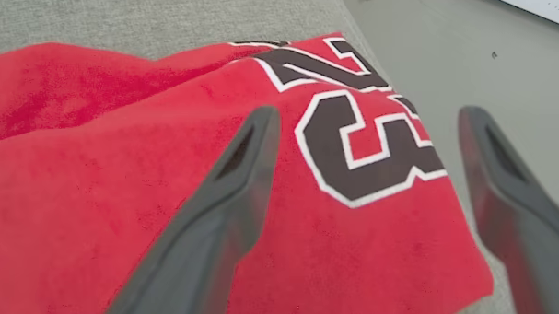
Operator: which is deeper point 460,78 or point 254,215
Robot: point 460,78
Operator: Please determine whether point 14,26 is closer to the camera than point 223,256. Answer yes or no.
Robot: no
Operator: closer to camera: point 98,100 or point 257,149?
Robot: point 257,149
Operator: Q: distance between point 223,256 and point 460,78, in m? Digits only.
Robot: 0.741
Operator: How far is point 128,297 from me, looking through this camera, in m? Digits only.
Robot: 0.071
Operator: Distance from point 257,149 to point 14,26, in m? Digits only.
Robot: 0.162
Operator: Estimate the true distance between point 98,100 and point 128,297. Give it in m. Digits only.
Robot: 0.122
